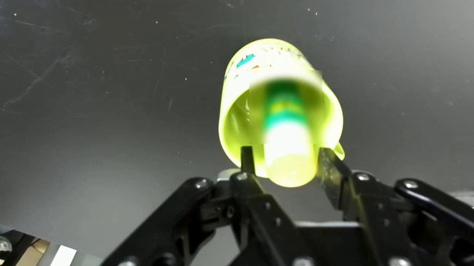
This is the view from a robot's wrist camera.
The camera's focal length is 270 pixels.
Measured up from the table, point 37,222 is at 0 millimeters.
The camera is 257 millimeters above the table.
